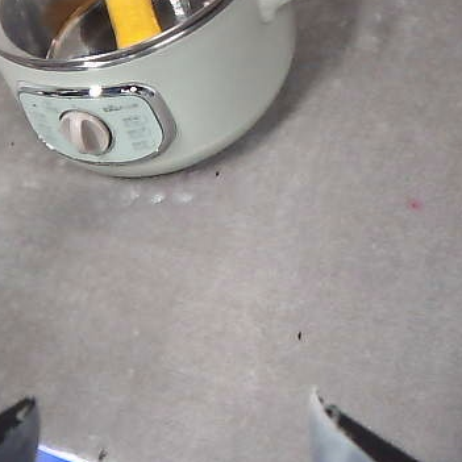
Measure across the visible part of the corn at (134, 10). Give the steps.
True span ≈ 3.7 cm
Edges: (109, 18), (152, 6)
Span in the image = √((152 − 109)² + (18 − 6)²) = 45 px
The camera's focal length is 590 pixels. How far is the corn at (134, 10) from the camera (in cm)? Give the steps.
Distance from the camera = focal length × true span / span in the image = 590 × 3.7 / 45 = 48.5 cm
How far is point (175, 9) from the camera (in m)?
0.541
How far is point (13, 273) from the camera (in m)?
0.506
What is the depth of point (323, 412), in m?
0.122
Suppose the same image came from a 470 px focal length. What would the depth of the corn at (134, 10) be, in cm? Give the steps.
Distance from the camera = focal length × true span / span in the image = 470 × 3.7 / 45 = 38.6 cm
